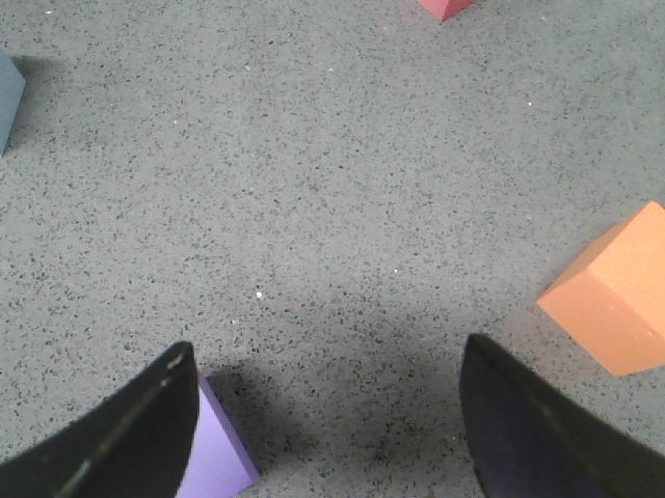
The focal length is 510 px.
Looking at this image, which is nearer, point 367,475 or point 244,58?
point 367,475

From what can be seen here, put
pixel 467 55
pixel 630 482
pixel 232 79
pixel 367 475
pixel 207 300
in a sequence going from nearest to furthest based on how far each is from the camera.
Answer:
pixel 630 482 → pixel 367 475 → pixel 207 300 → pixel 232 79 → pixel 467 55

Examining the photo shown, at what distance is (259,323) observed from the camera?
29.5 centimetres

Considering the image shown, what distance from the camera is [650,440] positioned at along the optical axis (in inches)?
11.25

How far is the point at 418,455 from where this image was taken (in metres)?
0.274

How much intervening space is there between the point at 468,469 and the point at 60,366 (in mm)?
224

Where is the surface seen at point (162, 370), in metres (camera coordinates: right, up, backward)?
(-0.032, -0.026, -0.099)

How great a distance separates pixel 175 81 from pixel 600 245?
0.951ft

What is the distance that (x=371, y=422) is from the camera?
0.913ft

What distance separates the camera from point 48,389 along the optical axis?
27.3 centimetres

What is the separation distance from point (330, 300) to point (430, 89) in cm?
17.5

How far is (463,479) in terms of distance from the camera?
27.1cm

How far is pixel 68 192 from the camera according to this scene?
0.318 metres

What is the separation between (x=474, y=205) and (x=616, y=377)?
5.10 inches

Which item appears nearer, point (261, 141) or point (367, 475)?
point (367, 475)

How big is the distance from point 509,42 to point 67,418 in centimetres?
38.9

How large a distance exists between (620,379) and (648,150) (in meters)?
0.168

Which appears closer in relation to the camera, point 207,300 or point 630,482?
point 630,482

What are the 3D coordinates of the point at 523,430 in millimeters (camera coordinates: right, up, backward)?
(32, -32, -85)

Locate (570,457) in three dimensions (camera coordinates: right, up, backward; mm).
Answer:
(33, -30, -70)

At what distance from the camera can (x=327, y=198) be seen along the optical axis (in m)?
0.330

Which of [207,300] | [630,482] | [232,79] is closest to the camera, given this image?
[630,482]

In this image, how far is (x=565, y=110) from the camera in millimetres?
373
